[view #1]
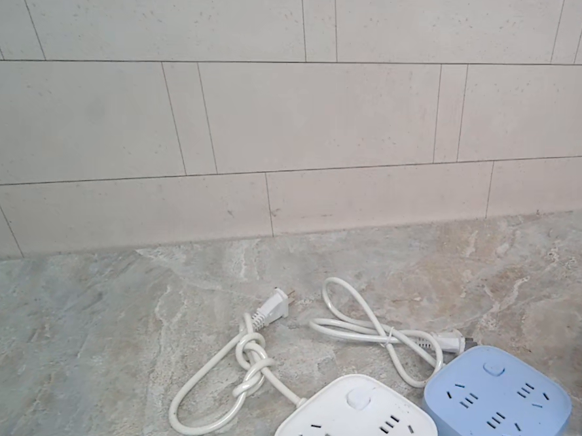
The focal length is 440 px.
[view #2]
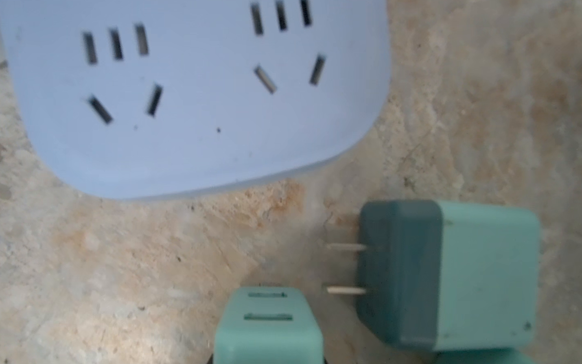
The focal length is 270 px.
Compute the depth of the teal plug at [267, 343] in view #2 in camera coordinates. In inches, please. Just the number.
2

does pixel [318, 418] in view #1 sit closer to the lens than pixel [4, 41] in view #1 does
yes

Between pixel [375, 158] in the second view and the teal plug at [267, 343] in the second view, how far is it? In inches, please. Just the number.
3

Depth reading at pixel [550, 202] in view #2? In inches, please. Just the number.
5

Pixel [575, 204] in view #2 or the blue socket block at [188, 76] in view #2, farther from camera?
pixel [575, 204] in view #2

